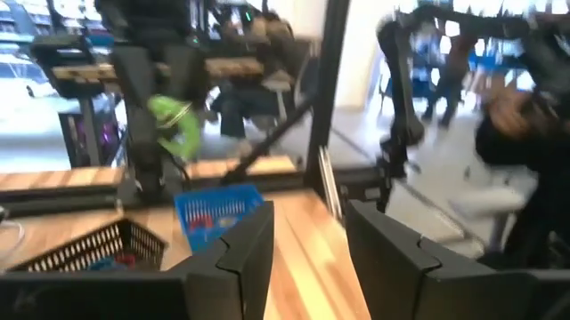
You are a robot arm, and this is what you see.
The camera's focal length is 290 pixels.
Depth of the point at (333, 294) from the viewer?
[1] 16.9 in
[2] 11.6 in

[1] 16.9 in

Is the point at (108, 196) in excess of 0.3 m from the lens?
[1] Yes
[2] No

[1] Yes

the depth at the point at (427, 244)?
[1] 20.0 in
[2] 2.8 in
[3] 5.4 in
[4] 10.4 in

[2] 2.8 in

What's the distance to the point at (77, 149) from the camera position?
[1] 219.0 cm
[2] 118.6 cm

[1] 219.0 cm

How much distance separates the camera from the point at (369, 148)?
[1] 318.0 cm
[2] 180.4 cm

[1] 318.0 cm

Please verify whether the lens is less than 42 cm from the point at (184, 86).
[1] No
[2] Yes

[2] Yes

